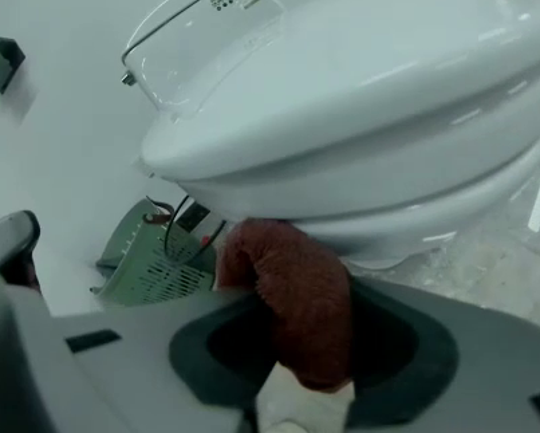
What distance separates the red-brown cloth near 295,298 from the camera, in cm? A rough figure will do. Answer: The camera is 8 centimetres from the red-brown cloth near 295,298.
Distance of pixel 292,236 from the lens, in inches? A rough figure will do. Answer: Roughly 4 inches.
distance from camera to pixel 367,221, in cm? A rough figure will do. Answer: Looks like 8 centimetres.
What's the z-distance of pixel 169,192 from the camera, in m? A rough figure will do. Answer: Maybe 0.88 metres.
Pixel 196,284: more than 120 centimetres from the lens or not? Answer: No.
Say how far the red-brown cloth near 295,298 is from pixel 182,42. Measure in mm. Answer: They're about 535 millimetres apart.
